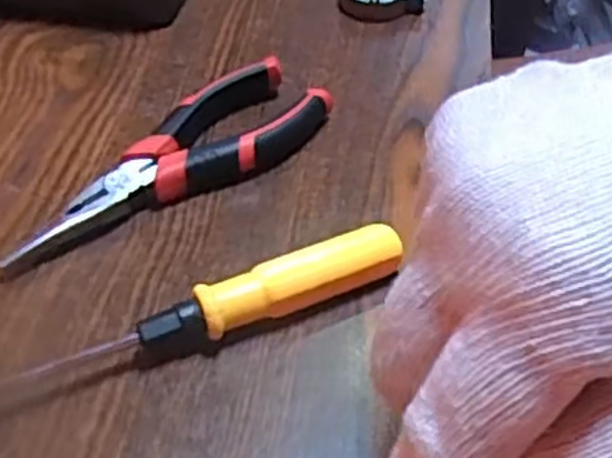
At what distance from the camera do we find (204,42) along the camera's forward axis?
1.480 feet

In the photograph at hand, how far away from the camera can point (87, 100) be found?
41.6cm

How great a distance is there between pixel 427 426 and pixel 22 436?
0.16 m

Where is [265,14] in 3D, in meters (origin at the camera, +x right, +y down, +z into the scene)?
(-0.023, -0.119, 0.468)

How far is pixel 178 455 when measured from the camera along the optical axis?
0.28m

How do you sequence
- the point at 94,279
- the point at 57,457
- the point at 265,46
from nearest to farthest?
the point at 57,457
the point at 94,279
the point at 265,46

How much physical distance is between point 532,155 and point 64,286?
8.22 inches

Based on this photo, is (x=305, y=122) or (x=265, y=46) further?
(x=265, y=46)

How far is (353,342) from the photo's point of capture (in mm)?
314

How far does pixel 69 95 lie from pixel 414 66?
174 millimetres

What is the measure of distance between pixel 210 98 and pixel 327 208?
3.22 inches

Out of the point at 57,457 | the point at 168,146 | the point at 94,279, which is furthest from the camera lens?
the point at 168,146

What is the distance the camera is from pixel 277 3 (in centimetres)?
47.7

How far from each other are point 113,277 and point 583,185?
0.21 metres

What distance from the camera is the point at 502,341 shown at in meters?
0.18

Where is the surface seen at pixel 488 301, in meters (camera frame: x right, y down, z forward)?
(0.039, 0.016, 0.180)

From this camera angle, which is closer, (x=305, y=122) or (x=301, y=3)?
(x=305, y=122)

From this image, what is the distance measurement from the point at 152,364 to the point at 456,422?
0.15 meters

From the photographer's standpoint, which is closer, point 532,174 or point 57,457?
point 532,174

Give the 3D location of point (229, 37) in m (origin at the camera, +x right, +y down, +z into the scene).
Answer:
(-0.041, -0.102, 0.453)

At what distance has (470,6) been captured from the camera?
0.48 m

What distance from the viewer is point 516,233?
17.6 cm

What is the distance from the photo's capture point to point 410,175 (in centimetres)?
37.5
